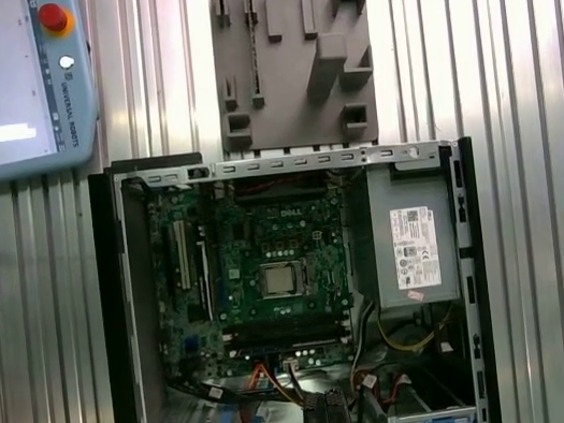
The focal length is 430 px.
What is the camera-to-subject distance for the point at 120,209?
0.395 m

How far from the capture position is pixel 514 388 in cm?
55.9

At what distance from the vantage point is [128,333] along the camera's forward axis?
38.6 centimetres

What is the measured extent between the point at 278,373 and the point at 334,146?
0.302 meters

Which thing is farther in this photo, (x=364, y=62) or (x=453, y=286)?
(x=364, y=62)

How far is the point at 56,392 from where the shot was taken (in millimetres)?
551

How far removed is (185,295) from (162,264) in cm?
4.9

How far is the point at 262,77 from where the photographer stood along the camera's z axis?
1.872 feet

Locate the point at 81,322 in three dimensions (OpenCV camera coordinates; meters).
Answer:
(-0.263, 0.146, 0.556)

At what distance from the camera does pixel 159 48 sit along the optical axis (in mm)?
579

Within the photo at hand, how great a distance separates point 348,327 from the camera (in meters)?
0.538

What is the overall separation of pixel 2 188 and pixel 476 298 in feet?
1.928

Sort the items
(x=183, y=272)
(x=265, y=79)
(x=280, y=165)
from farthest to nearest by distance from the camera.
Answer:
1. (x=265, y=79)
2. (x=183, y=272)
3. (x=280, y=165)

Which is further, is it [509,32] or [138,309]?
[509,32]

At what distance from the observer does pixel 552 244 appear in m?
0.570

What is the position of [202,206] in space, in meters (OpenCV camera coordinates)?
(-0.101, -0.006, 0.547)

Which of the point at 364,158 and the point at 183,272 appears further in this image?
the point at 183,272

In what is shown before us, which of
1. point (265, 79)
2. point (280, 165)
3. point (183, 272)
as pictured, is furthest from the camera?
point (265, 79)

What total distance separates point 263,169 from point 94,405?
0.400m

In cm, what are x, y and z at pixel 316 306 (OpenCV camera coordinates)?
(4.5, 12.4, 54.6)

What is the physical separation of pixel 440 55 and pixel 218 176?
0.382 metres

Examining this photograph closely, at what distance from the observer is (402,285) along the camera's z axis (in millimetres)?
406

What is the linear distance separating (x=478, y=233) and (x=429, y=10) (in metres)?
0.354
